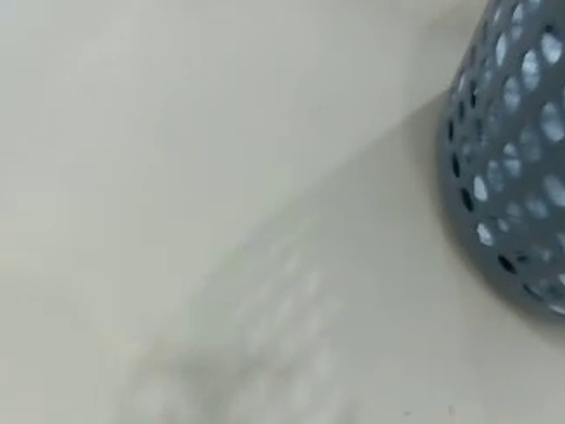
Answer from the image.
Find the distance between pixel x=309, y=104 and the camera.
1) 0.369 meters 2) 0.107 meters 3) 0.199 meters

1

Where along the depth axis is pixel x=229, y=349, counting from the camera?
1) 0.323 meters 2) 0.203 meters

1

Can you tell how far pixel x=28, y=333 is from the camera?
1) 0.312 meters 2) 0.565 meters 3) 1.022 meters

1

